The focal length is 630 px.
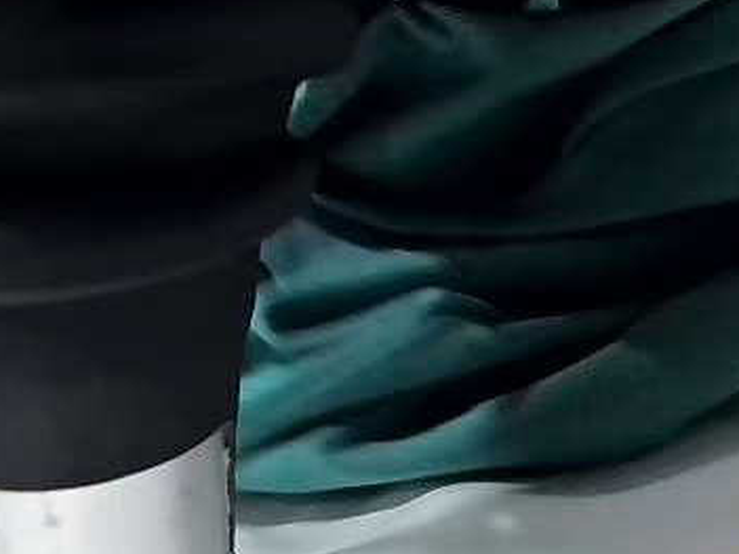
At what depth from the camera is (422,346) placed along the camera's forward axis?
10.7 cm

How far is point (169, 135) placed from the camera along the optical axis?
47mm

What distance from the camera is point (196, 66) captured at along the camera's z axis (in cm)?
4.3

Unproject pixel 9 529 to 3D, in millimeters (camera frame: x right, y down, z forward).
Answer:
(-34, 24, 59)

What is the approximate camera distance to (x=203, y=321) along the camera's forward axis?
6.0cm

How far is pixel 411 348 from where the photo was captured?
0.104 metres

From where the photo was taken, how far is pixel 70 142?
0.147 ft

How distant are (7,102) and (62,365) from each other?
25 mm

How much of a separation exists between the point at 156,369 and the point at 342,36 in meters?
0.034

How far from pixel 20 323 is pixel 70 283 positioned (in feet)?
0.044

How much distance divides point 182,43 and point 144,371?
0.031 meters

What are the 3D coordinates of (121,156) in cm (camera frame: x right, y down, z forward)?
(-1.8, -0.9, 4.7)

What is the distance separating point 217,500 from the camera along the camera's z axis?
0.068m

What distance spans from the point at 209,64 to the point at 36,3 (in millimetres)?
10

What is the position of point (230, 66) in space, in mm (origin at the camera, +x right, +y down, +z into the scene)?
(-10, -14, 45)

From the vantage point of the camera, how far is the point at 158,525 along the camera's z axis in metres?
0.063

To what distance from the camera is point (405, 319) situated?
0.100 metres
